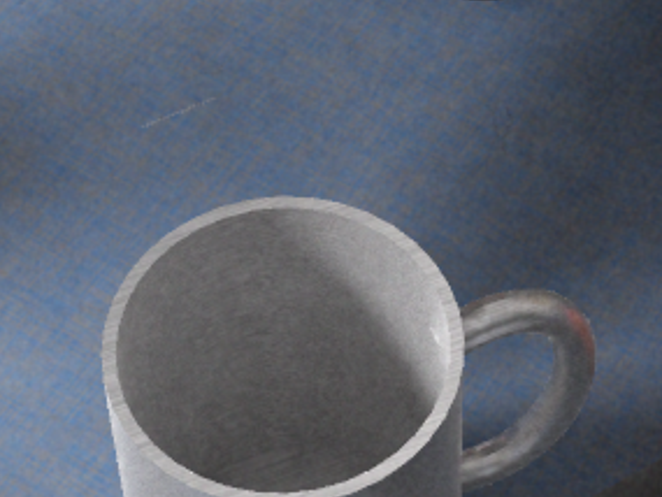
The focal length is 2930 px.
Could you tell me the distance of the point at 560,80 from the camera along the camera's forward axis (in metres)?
0.793

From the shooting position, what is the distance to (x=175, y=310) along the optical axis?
65.5 centimetres

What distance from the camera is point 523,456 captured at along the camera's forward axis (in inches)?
27.32

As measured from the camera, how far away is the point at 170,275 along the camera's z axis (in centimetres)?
64.3
